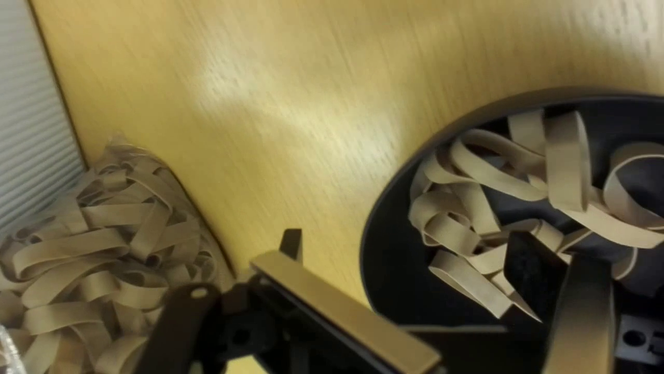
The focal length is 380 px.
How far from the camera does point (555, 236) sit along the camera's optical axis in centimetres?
20.6

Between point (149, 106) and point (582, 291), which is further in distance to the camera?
point (149, 106)

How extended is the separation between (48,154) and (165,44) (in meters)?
0.125

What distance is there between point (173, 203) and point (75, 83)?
0.350ft

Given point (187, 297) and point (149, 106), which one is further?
point (149, 106)

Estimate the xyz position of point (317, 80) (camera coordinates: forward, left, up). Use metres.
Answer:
(0.215, 0.009, 0.062)

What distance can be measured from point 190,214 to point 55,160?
4.10 inches

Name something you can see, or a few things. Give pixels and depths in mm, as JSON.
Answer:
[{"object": "tan strip", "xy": [347, 311], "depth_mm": 91}]

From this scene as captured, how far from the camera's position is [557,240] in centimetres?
20.6

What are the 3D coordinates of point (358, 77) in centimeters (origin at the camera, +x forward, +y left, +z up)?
(20.7, -1.4, 6.1)

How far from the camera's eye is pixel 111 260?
219 millimetres

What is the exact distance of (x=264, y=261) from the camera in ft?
0.379

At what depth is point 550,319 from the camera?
13.0 cm

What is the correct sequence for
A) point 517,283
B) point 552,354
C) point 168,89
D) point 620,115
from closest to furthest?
point 552,354, point 517,283, point 620,115, point 168,89

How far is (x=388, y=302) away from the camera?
0.218 m

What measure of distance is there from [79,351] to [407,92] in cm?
21.3

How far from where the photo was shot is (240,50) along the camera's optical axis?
219mm

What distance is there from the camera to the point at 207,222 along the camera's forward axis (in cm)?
30.1
